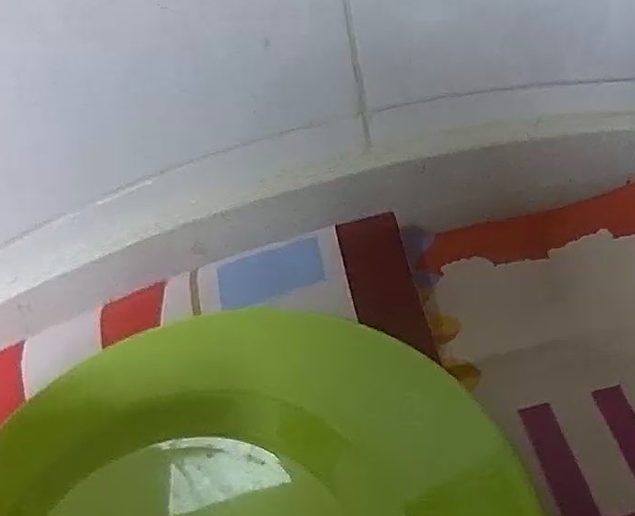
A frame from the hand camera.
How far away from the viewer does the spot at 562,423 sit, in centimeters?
The spot at 562,423 sits 13.5 cm from the camera.
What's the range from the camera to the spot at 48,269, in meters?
In this image, the depth of the spot at 48,269 is roughly 0.223 m.
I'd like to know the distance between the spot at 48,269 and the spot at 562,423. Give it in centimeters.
The real-world distance between the spot at 48,269 and the spot at 562,423 is approximately 20.4 cm.
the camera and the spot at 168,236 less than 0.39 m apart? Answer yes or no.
yes
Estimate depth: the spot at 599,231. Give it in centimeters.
The spot at 599,231 sits 19.3 cm from the camera.
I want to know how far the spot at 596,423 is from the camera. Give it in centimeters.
Seen from the camera, the spot at 596,423 lies at a depth of 13.2 cm.
